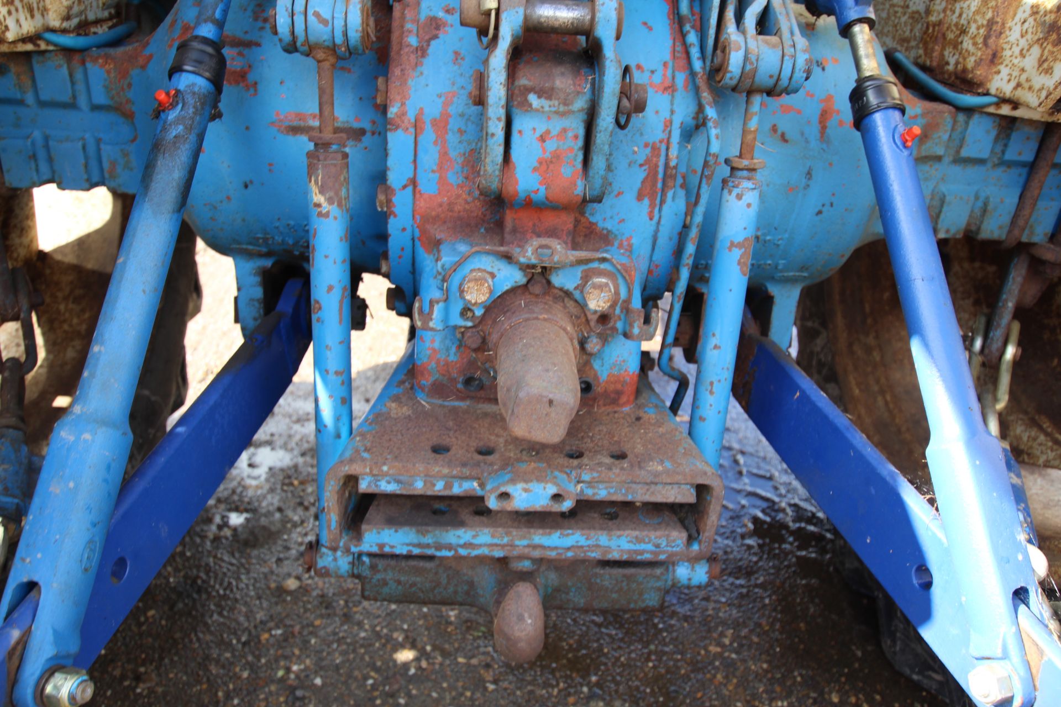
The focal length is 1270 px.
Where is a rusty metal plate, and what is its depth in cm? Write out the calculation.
Position in the image: (519, 479)
Edge pixels: (331, 470), (719, 485)
Size in pixels = sqrt((719 - 331)^2 + (485 - 470)^2) = 388 px
True size ≈ 33.2 cm
Distance = focal length * true size / size in pixels = 1270 * 33.2 / 388 = 108.7 cm
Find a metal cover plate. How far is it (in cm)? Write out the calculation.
Position in the image: (489, 448)
Edge pixels: (349, 442), (709, 464)
Size in pixels = sqrt((709 - 349)^2 + (464 - 442)^2) = 361 px
True size ≈ 31.3 cm
Distance = focal length * true size / size in pixels = 1270 * 31.3 / 361 = 110.1 cm
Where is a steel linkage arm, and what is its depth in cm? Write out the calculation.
Position in the image: (194, 464)
Edge pixels: (73, 661), (309, 289)
Size in pixels = sqrt((309 - 73)^2 + (661 - 289)^2) = 441 px
True size ≈ 38.7 cm
Distance = focal length * true size / size in pixels = 1270 * 38.7 / 441 = 111.4 cm
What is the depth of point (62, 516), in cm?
95.6
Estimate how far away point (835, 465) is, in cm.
114.9
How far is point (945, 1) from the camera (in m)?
1.304
